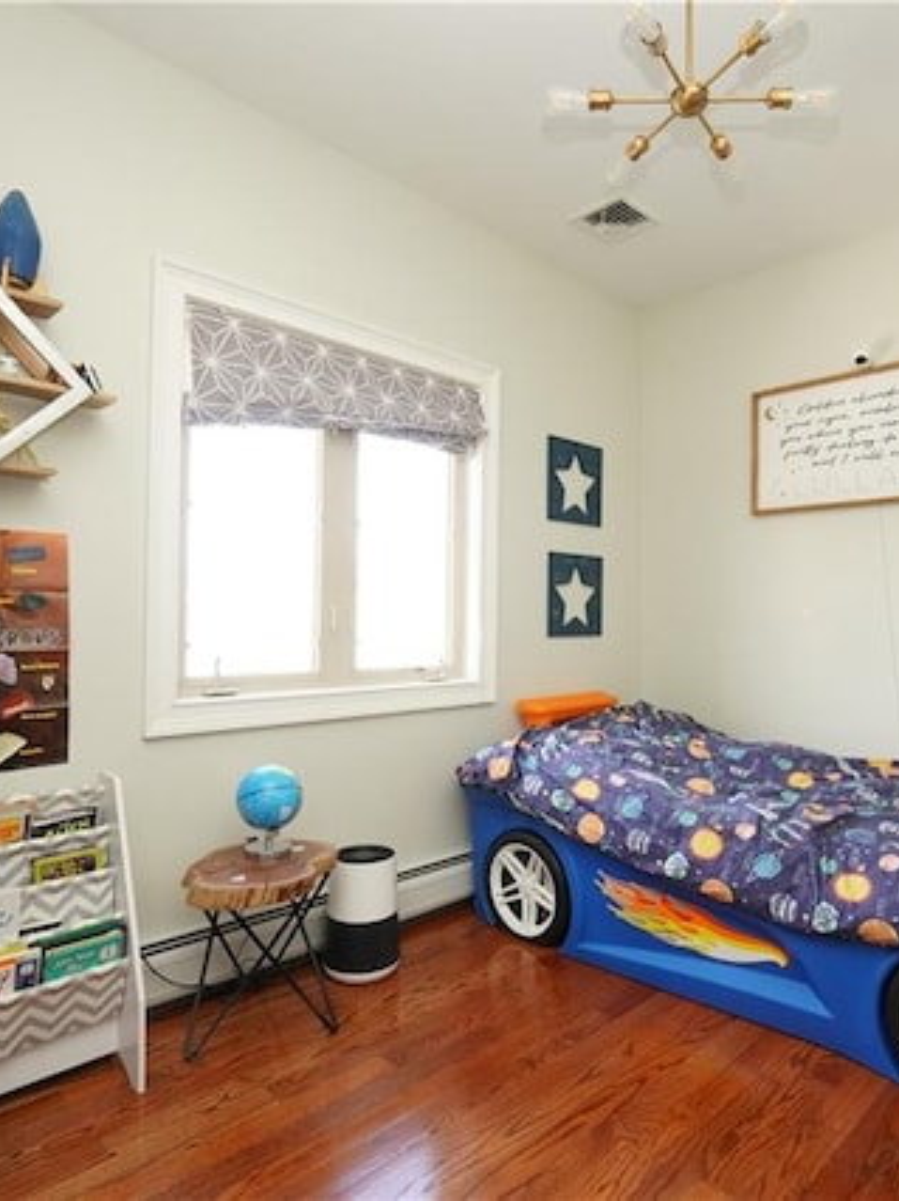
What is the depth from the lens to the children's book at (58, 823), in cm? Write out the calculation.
Edge pixels: (26, 823), (100, 813)
True size parallel to the image plane ≈ 18.7 cm
Size in pixels = √((100 − 26)² + (823 − 813)²) = 75 px
Focal length ≈ 740 px
Distance from the camera = focal length × true size ÷ size in pixels = 740 × 18.7 ÷ 75 = 184.5 cm
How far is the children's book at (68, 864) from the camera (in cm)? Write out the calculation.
Edge pixels: (29, 871), (107, 856)
True size parallel to the image plane ≈ 19.5 cm
Size in pixels = √((107 − 29)² + (871 − 856)²) = 79 px
Distance from the camera = focal length × true size ÷ size in pixels = 740 × 19.5 ÷ 79 = 182.7 cm
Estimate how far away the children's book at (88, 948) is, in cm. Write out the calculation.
Edge pixels: (41, 965), (125, 934)
True size parallel to the image plane ≈ 21.5 cm
Size in pixels = √((125 − 41)² + (965 − 934)²) = 90 px
Distance from the camera = focal length × true size ÷ size in pixels = 740 × 21.5 ÷ 90 = 176.8 cm
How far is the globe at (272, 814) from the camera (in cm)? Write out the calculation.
Edge pixels: (268, 764), (268, 855)
True size parallel to the image plane ≈ 25.6 cm
Size in pixels = 855 − 764 = 91 px
Distance from the camera = focal length × true size ÷ size in pixels = 740 × 25.6 ÷ 91 = 208.2 cm
